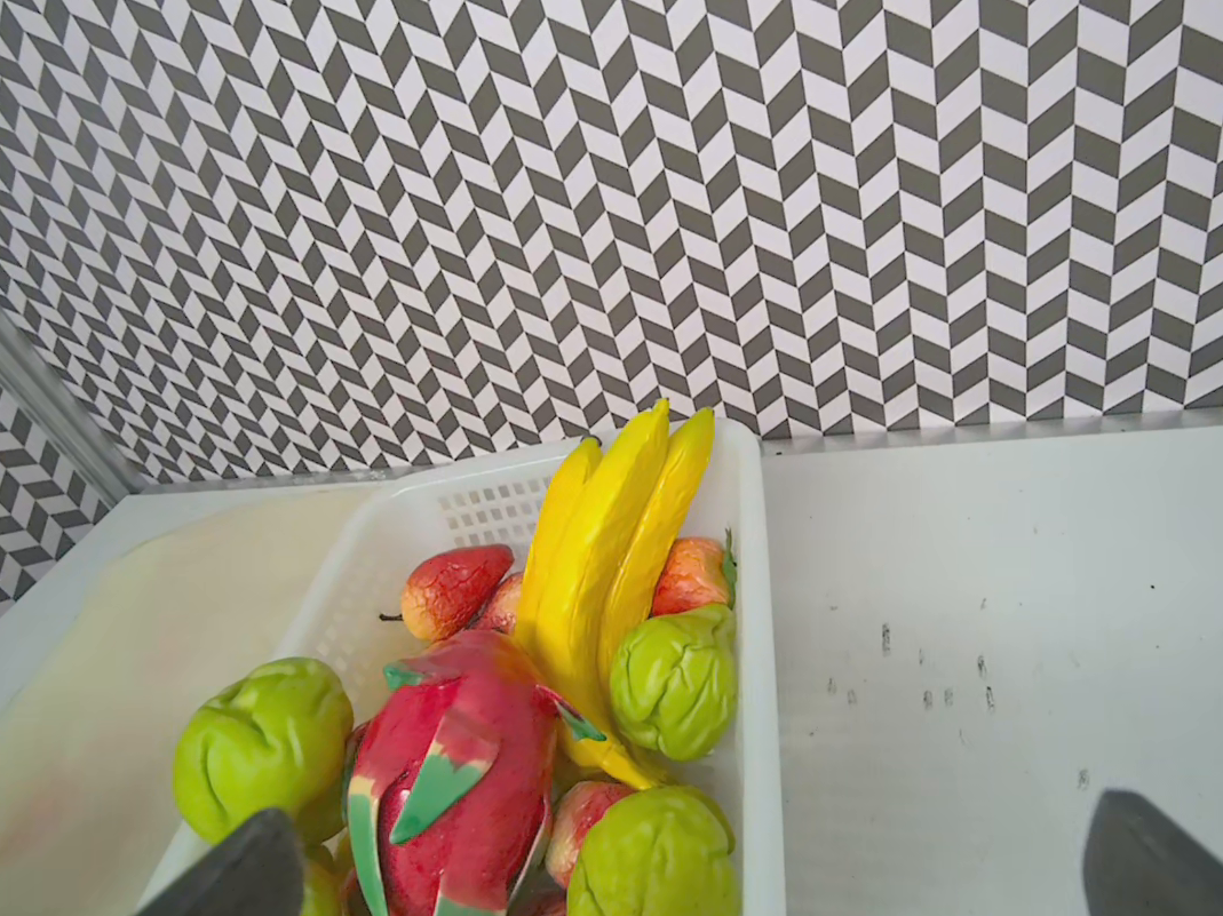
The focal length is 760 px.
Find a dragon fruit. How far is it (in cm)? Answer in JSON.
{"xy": [450, 787], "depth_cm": 30.4}
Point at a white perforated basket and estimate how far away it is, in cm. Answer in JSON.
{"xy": [466, 506], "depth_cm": 50.2}
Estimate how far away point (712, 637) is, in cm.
38.7
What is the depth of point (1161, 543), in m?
0.438
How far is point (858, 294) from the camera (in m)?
0.522
